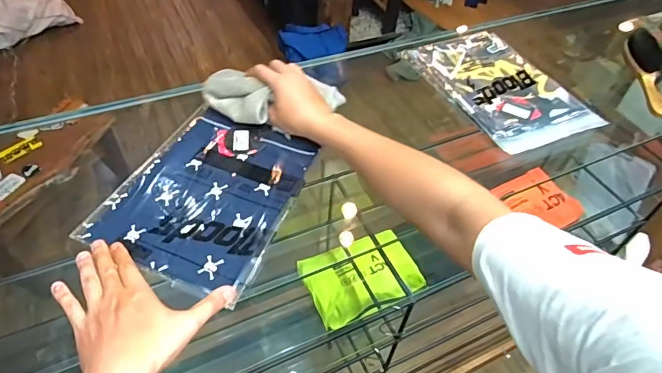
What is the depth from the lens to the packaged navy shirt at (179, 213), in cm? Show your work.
Edges: (265, 124), (186, 292)
Physical size parallel to the image plane ~ 24.4 cm
Apparent size = sqrt((265 - 186)**2 + (292 - 124)**2) = 186 px
Focal length ~ 440 px
Distance from the camera = focal length * physical size / apparent size = 440 * 24.4 / 186 = 57.7 cm
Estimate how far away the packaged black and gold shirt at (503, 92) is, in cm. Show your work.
Edges: (400, 54), (607, 123)
Physical size parallel to the image plane ~ 38.6 cm
Apparent size = sqrt((607 - 400)**2 + (123 - 54)**2) = 218 px
Distance from the camera = focal length * physical size / apparent size = 440 * 38.6 / 218 = 77.9 cm
